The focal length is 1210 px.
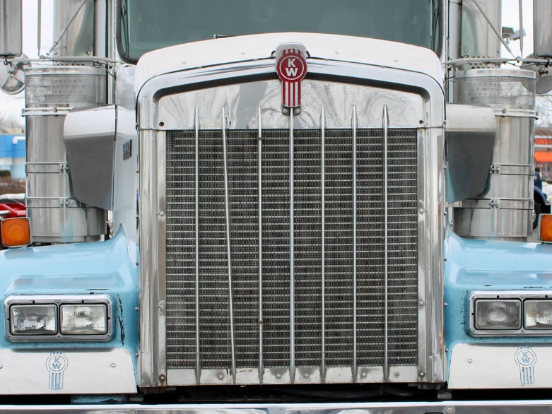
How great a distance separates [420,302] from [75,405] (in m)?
1.23

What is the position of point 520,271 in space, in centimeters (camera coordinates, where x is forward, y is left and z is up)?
(436, -89, -23)

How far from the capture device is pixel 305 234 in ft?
13.7

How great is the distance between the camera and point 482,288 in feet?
13.9

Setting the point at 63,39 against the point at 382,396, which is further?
the point at 63,39

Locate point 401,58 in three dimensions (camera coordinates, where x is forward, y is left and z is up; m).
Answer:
(4.39, -0.46, 0.54)

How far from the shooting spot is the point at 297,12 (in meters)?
5.77

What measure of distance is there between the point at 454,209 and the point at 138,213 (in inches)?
75.0

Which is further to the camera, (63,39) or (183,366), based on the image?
(63,39)

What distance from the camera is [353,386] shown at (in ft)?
13.9

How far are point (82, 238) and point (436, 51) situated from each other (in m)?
1.93

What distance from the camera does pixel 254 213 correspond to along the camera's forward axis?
4188 mm

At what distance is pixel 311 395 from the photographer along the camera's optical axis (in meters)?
4.21

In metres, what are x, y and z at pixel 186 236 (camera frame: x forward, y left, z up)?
(4.18, 0.31, -0.10)

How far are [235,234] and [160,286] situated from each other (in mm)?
316

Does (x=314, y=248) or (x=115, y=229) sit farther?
(x=115, y=229)

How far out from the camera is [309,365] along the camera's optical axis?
13.8 ft

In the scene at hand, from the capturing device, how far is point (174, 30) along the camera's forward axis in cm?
566

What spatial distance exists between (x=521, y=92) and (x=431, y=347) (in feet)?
6.95

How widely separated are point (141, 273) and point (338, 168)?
0.78 meters

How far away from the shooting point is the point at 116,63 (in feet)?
18.4
